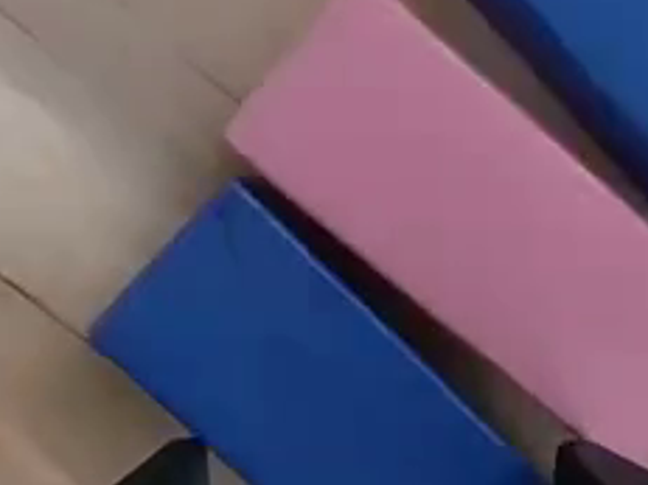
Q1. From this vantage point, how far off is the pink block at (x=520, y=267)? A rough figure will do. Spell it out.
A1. Ten centimetres.

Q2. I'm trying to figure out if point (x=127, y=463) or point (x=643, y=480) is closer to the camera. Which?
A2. Point (x=643, y=480).

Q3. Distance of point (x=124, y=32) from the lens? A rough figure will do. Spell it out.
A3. Eleven centimetres.

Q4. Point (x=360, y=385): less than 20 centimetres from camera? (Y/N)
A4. Y.

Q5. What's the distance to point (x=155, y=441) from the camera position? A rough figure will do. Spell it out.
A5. Twelve centimetres.

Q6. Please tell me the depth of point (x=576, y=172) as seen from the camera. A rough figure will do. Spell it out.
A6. Ten centimetres.

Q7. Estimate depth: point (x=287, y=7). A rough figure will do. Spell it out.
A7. Eleven centimetres.

